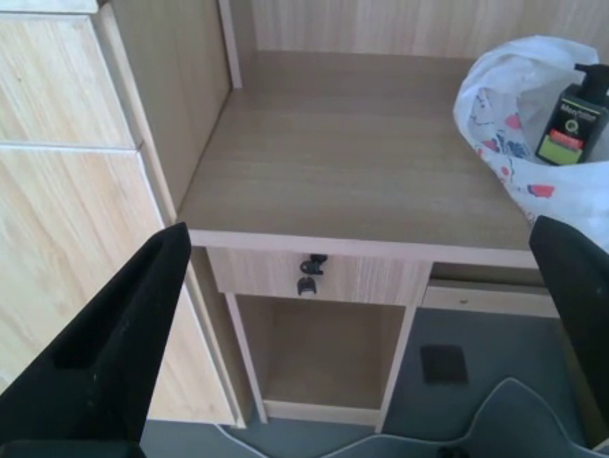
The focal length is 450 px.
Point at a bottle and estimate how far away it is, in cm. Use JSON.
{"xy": [585, 108], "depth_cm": 54.6}
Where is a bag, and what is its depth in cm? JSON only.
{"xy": [591, 193], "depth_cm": 43.9}
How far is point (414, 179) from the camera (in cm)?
58.7
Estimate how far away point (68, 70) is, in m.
0.39
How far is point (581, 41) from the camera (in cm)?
74.6
